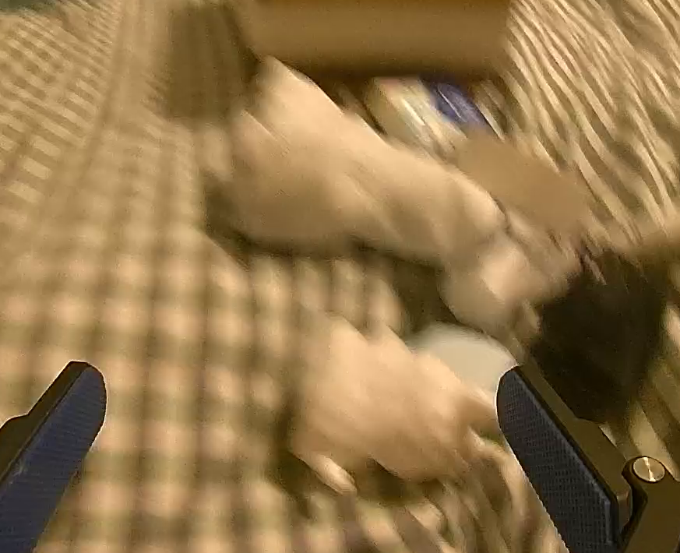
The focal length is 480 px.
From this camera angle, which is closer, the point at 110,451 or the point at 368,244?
the point at 110,451

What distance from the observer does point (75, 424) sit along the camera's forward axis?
9.1 centimetres

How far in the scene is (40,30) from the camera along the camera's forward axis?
14.57 inches

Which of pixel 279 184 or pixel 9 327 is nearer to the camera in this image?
pixel 9 327

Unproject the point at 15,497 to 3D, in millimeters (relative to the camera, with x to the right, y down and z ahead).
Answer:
(-56, 41, 64)

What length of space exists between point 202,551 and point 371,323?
0.123 m

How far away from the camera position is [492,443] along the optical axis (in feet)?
0.550

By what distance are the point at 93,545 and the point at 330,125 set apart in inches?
7.82

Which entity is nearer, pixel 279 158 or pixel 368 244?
pixel 279 158

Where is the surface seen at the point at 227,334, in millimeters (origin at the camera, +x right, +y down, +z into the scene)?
(-42, 22, 177)

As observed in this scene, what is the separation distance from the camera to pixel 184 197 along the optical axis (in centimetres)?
22.6

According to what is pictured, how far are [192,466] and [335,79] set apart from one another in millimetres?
272

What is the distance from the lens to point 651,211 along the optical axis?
9.12 inches

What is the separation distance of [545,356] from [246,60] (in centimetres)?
29.6

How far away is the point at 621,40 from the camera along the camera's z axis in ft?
1.280

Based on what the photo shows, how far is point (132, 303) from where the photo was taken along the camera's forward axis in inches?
6.41

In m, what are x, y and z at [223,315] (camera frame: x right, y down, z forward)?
(-0.044, 0.015, 0.181)

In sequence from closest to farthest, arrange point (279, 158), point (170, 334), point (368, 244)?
point (170, 334)
point (279, 158)
point (368, 244)

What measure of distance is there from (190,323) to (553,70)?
350 mm

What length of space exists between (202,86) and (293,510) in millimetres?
286

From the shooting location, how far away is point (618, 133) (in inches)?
11.21

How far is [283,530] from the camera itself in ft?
0.480

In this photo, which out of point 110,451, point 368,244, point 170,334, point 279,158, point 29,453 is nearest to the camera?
point 29,453
